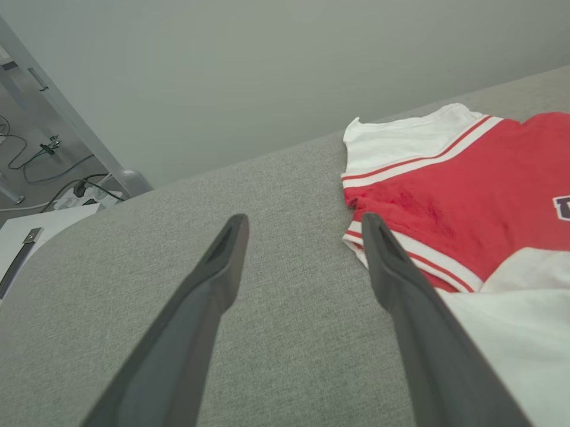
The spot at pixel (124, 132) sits 50.8 cm from the camera.
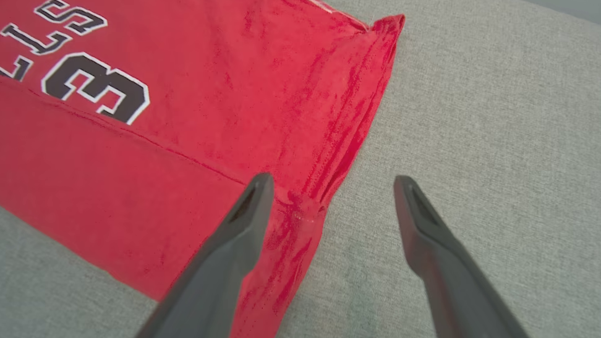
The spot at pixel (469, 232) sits 18.1 cm from the camera.
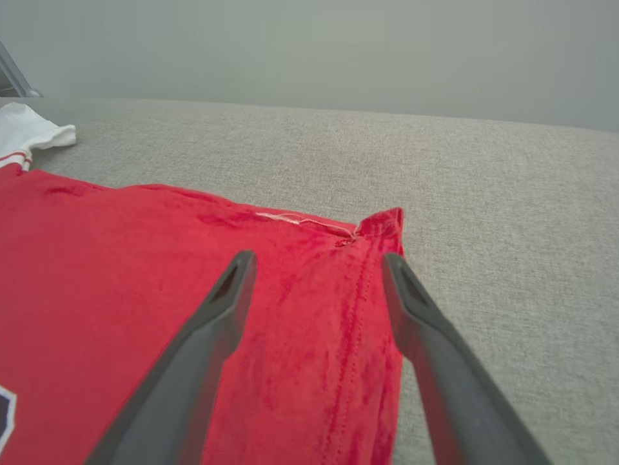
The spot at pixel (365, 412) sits 12.5 cm from the camera.
